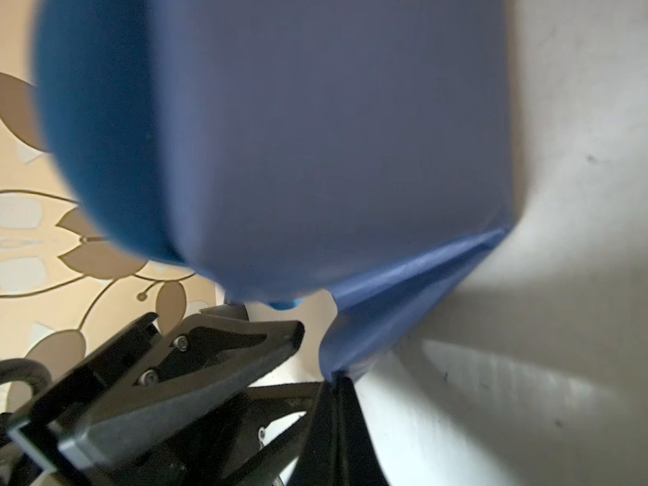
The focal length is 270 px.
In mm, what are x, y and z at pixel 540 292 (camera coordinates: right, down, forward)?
(52, 11, 63)

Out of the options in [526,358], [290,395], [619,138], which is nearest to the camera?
[619,138]

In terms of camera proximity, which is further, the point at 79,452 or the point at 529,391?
the point at 79,452

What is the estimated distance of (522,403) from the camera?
0.07 meters

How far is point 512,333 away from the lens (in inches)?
2.77

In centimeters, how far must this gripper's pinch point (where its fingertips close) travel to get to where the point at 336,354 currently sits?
1.1

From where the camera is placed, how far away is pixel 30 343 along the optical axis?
0.51 meters

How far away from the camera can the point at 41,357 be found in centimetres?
52.0

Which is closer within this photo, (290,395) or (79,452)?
(79,452)

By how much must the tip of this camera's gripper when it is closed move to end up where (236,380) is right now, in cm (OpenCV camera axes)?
(-4.0, 0.5, 2.1)

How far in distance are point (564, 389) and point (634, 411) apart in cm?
1.1

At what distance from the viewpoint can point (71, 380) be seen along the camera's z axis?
132mm

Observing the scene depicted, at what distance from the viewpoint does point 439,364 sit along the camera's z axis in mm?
93

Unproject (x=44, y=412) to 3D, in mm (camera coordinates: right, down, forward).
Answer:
(-114, 65, 119)

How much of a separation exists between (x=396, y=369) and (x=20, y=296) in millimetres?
690

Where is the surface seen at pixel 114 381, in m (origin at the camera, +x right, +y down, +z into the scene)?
(-0.099, 0.061, 0.135)

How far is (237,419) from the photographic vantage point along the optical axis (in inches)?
6.00

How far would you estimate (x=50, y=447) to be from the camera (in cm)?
11.6

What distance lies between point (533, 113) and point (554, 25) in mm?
16

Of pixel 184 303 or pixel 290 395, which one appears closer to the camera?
pixel 290 395

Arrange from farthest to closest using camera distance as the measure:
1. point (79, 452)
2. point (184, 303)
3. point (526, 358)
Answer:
point (184, 303) > point (79, 452) > point (526, 358)

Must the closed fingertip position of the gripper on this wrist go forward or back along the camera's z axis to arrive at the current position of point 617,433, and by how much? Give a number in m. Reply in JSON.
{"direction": "back", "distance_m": 0.042}

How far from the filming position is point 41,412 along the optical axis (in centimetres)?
11.9

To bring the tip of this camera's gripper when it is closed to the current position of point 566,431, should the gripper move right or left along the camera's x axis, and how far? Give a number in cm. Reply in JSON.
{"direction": "right", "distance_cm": 5.3}

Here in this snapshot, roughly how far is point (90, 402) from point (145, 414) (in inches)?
1.88

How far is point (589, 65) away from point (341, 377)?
9.7 cm
